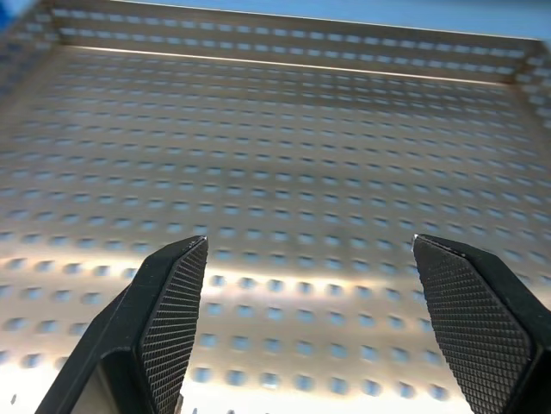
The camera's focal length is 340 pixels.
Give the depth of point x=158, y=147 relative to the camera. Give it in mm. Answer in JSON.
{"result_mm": 263}
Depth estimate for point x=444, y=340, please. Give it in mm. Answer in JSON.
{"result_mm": 86}
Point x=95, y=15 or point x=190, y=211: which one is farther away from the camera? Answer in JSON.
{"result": "point x=95, y=15"}
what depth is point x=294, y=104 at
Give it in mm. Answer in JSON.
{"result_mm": 309}
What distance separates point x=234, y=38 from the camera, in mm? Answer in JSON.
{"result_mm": 325}
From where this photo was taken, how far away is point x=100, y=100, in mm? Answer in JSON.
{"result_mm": 291}
